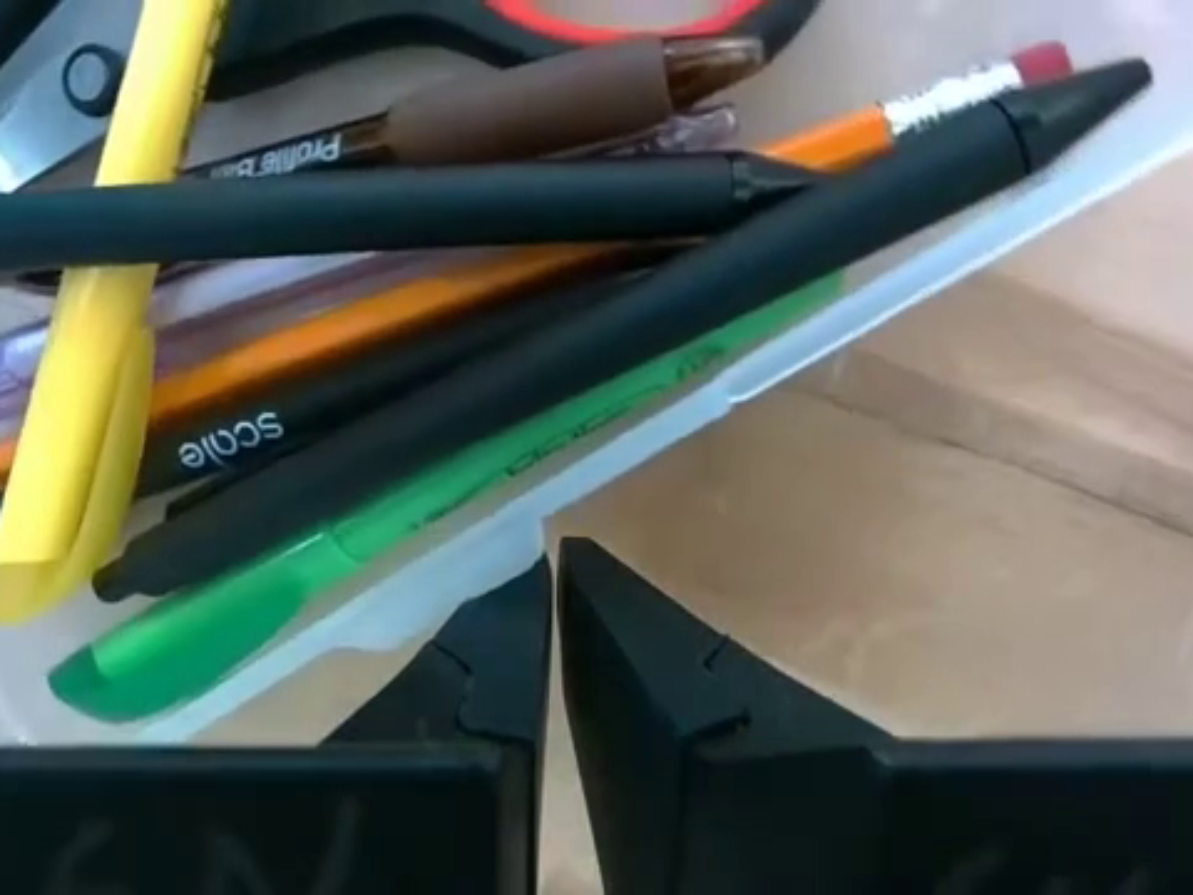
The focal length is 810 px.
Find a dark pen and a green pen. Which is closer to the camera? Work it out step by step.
Dark pen: at (987, 147), depth ~ 9.1 cm
Green pen: at (155, 662), depth ~ 11.8 cm
Comparison: 9.1 < 11.8
Answer: dark pen
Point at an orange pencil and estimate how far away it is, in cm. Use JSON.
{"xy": [833, 147], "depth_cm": 9.6}
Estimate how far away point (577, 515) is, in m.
0.121
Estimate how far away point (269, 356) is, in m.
0.112
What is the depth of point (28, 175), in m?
0.138
